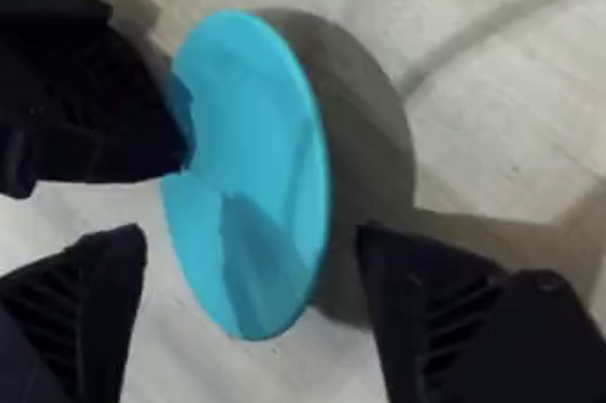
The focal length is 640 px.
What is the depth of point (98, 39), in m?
0.255
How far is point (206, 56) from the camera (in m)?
0.230
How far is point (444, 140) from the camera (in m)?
0.203
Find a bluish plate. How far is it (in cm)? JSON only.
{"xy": [245, 201], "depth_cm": 22.1}
